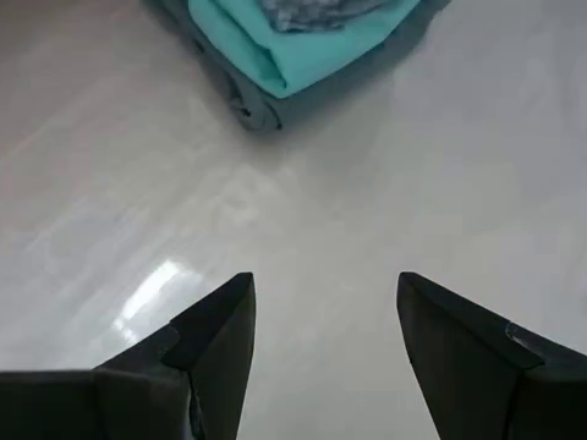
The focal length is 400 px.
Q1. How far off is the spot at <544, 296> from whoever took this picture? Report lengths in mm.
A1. 292

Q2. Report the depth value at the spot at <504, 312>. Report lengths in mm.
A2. 286

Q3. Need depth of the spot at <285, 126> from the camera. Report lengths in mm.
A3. 314

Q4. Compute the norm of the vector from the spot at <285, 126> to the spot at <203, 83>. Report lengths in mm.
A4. 75

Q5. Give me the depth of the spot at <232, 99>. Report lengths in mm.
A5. 310

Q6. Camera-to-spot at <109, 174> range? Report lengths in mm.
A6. 284

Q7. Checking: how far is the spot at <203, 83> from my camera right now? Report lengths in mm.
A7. 318

